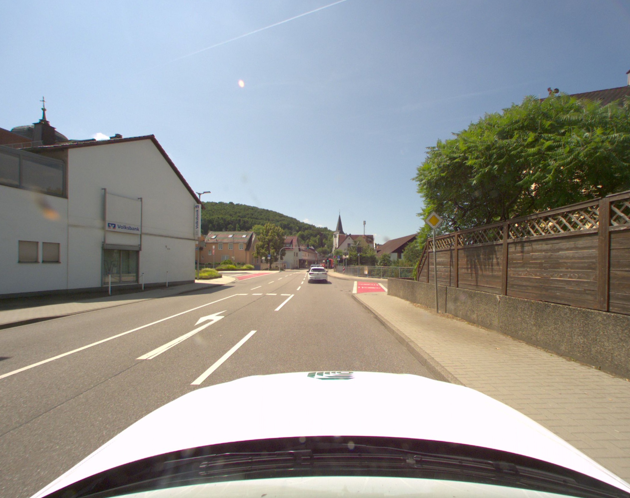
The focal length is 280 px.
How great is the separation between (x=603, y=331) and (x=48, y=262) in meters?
18.8

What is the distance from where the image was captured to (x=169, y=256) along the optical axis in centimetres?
1992

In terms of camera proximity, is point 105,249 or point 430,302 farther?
point 105,249

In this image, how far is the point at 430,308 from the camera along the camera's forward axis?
352 inches

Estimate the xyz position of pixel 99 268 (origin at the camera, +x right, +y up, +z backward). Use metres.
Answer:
(-11.36, -1.06, -15.43)

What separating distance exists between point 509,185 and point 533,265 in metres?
2.25

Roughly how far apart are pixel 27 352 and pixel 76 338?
2.93ft

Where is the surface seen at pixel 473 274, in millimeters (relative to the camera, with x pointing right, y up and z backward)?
(3961, -630, -6836)

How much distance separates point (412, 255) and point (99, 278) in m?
26.1

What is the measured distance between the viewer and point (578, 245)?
403cm

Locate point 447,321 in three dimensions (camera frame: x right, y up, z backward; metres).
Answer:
(3.29, -1.78, -6.75)

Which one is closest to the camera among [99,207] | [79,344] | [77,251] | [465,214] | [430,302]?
[79,344]

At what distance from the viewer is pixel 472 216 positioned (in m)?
9.14

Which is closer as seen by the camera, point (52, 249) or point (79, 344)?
point (79, 344)

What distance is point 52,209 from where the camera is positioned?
13.6 metres

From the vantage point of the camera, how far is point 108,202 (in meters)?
15.9

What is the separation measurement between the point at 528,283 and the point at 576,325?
1.19 m

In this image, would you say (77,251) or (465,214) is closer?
(465,214)

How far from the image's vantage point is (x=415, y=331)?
19.1 ft

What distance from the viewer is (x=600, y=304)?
3.63m

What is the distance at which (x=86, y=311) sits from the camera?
938cm

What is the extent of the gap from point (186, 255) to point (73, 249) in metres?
7.47

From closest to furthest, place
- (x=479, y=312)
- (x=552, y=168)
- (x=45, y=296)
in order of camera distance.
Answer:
(x=552, y=168) → (x=479, y=312) → (x=45, y=296)
